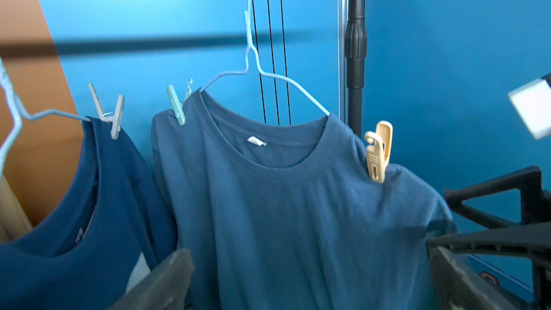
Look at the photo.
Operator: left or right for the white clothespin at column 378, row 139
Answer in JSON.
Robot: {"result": "right"}
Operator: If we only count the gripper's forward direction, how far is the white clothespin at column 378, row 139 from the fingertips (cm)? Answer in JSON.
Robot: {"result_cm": 11.1}
